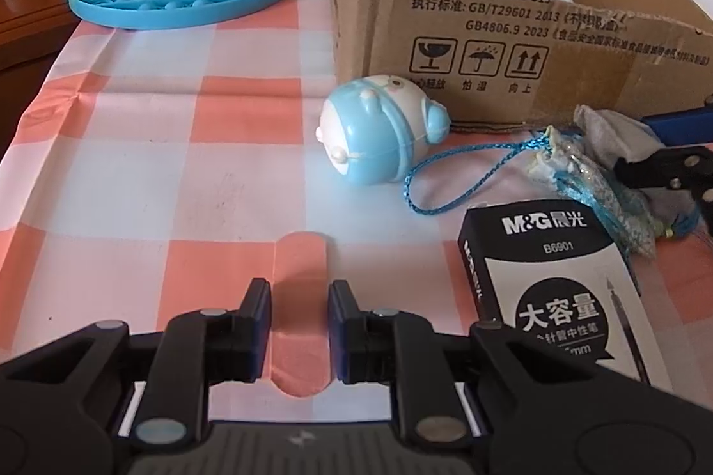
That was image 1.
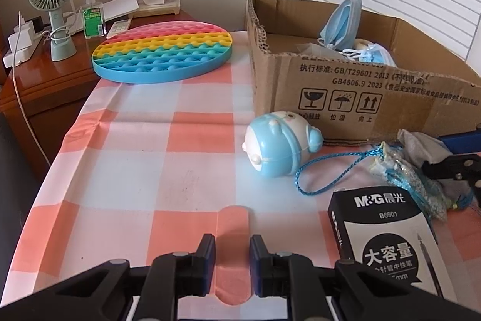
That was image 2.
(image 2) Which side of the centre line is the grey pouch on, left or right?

Right

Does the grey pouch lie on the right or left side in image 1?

Right

